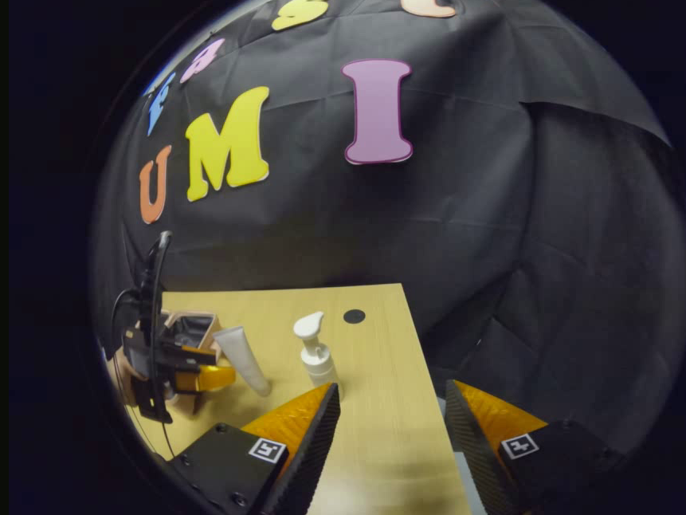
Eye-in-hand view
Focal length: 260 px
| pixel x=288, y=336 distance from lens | 24.1 inches |
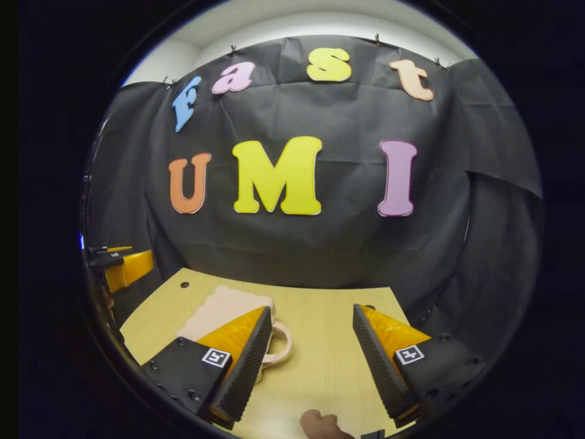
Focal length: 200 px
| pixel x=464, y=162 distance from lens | 24.1 inches |
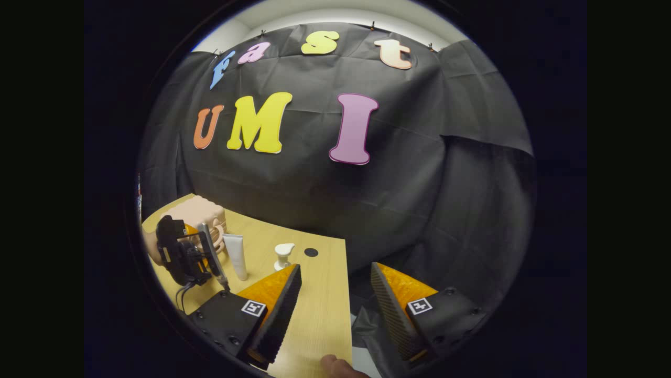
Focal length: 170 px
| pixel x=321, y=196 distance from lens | 30.2 inches |
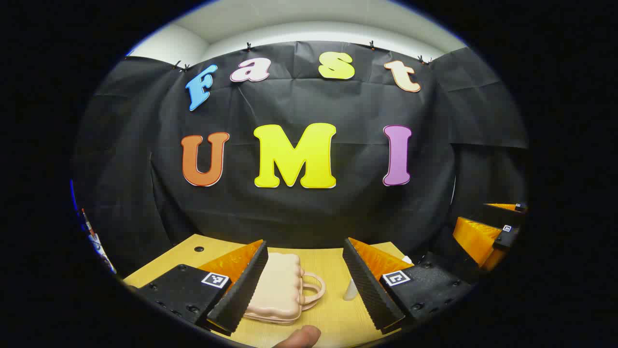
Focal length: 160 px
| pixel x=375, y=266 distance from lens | 3.1 inches |
